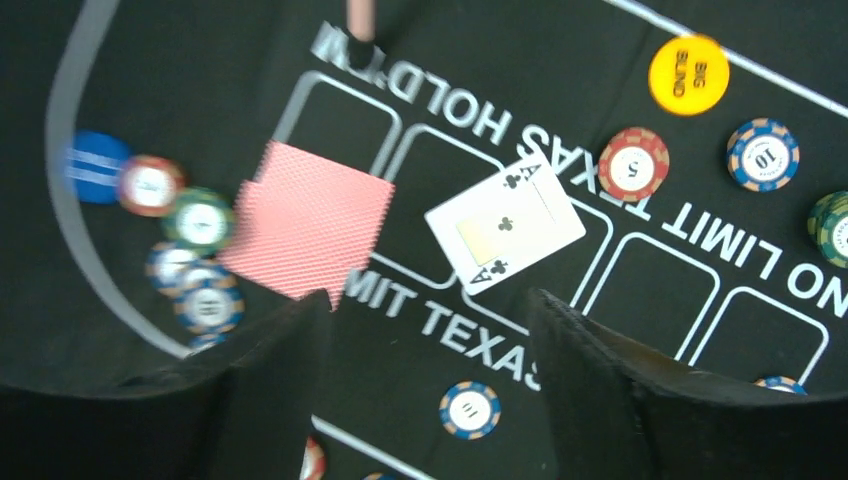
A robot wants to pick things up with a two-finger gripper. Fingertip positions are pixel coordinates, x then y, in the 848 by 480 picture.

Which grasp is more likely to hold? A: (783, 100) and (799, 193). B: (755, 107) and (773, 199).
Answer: B

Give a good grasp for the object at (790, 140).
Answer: [[744, 105], [761, 207]]

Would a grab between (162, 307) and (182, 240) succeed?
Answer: No

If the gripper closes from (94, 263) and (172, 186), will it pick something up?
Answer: No

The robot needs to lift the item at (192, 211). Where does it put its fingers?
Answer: [[177, 146], [213, 264]]

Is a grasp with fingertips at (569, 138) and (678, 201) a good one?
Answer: Yes

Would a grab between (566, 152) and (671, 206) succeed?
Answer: Yes

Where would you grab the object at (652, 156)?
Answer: [[612, 117], [640, 215]]

